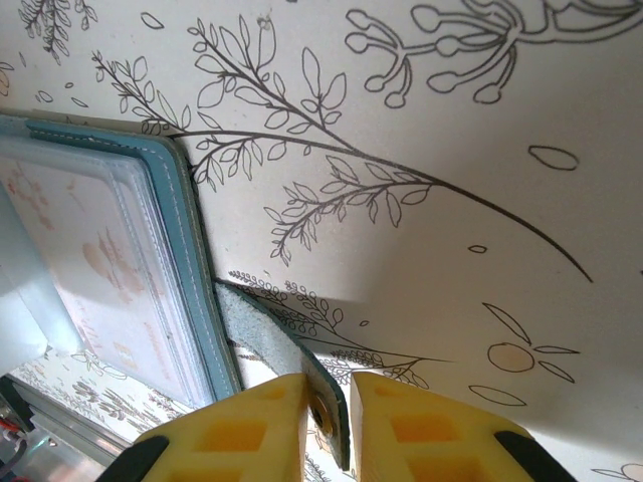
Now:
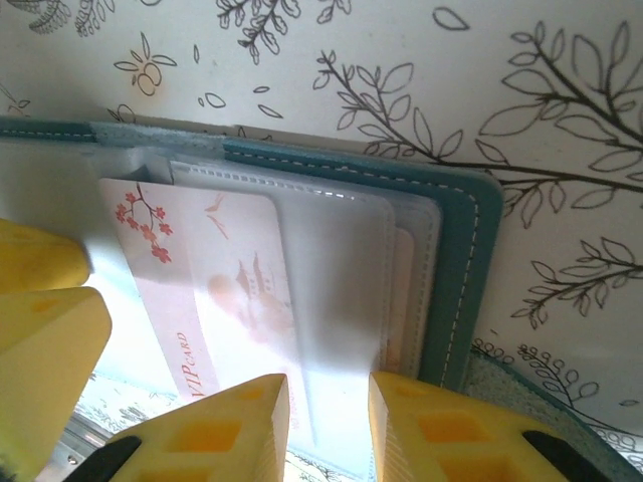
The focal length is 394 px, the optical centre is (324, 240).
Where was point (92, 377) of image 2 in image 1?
[45, 356]
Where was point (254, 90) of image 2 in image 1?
[65, 86]
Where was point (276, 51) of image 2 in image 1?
[67, 54]
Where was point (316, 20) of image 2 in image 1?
[81, 28]
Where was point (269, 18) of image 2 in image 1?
[55, 28]
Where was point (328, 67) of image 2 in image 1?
[99, 64]
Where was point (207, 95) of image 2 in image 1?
[40, 93]
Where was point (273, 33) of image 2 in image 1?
[61, 40]
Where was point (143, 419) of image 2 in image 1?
[90, 392]
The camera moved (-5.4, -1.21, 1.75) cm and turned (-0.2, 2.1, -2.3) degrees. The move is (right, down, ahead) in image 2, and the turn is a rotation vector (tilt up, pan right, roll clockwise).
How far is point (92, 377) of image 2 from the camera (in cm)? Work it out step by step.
Same point in image 1: (45, 356)
Lens distortion: small
Corrected for the turn = (45, 356) rotated by (0.2, -2.1, 2.3) degrees = (18, 346)
Shift in x = 18 - 92 = -74 px
Pixels from centre = 18 - 324 = -306 px
Depth = (focal length · move right - pixels from centre · move ahead) / shift = (394 · (-5.4) - (-306) · 1.75) / (-74) = (-2127.6 - (-535.5)) / (-74) = -1592.1 / (-74) = 21.5 cm
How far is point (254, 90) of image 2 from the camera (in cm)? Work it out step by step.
Same point in image 1: (65, 86)
Lens distortion: small
Corrected for the turn = (65, 86) rotated by (0.2, -2.1, 2.3) degrees = (50, 70)
Shift in x = 50 - 254 = -204 px
Pixels from centre = 50 - 324 = -274 px
Depth = (focal length · move right - pixels from centre · move ahead) / shift = (394 · (-5.4) - (-274) · 1.75) / (-204) = (-2127.6 - (-479.5)) / (-204) = -1648.1 / (-204) = 8.1 cm
